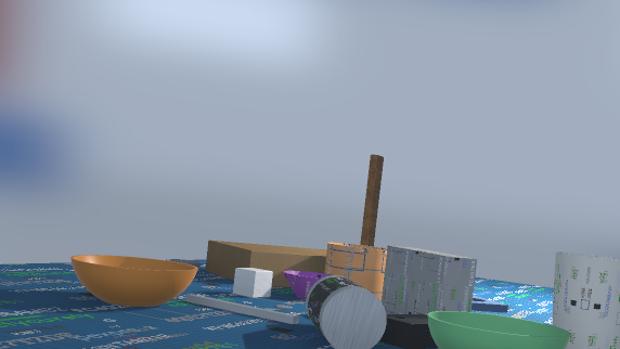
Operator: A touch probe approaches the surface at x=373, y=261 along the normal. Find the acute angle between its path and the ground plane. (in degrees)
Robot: About 0 degrees.
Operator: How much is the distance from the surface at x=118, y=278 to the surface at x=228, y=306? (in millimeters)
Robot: About 129 millimetres.
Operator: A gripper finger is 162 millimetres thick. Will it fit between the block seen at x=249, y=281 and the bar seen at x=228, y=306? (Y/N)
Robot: N.
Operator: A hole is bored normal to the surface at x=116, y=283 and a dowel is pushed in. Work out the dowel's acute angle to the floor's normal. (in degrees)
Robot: About 59 degrees.
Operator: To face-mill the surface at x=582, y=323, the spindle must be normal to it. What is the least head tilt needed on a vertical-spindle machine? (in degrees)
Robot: About 85 degrees.
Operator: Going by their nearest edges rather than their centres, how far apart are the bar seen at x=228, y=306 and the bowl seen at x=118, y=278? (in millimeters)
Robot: About 19 millimetres.
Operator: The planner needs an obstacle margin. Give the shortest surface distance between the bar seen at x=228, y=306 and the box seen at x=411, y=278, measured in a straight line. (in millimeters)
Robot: About 146 millimetres.
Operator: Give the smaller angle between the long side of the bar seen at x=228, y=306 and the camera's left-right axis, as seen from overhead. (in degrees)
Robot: About 34 degrees.
